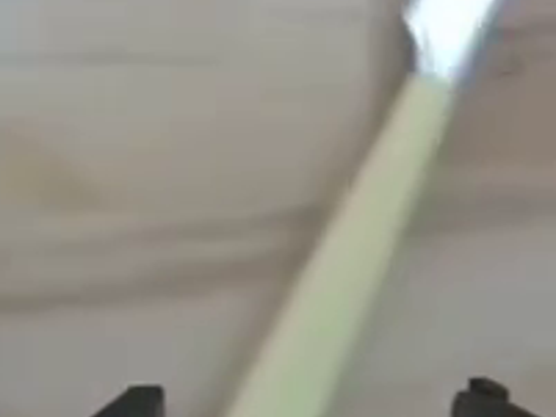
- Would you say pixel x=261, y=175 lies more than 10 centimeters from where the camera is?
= yes
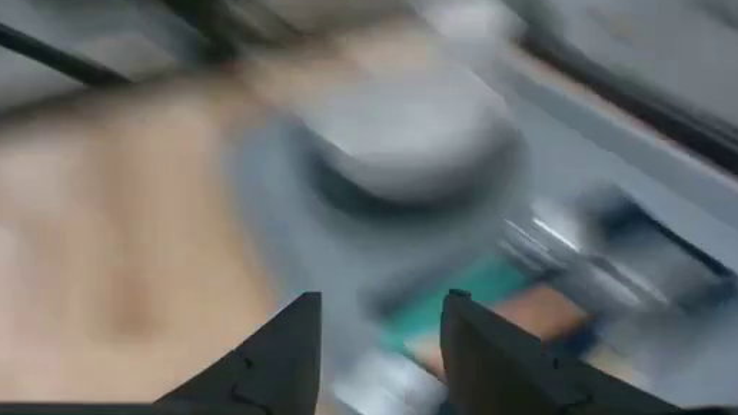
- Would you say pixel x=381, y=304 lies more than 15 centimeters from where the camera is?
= yes
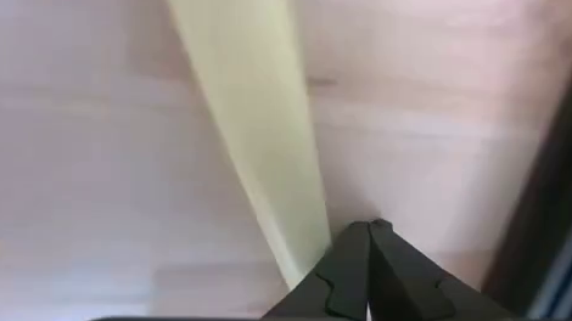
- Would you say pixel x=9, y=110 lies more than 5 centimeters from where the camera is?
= yes
